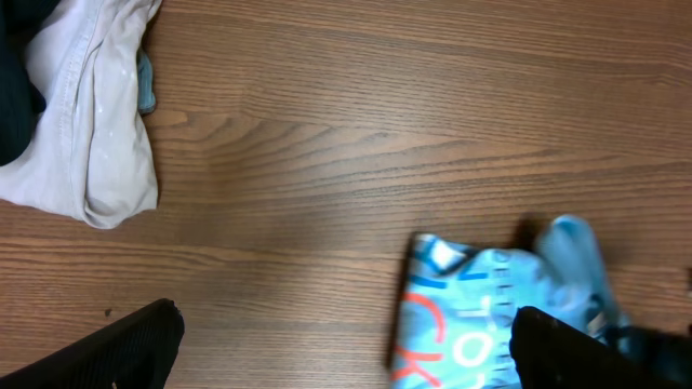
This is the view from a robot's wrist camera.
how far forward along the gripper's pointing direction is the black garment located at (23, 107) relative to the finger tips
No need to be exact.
16 cm more.
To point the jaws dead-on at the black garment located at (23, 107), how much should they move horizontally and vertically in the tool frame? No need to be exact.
Move 22 cm left and 2 cm up.
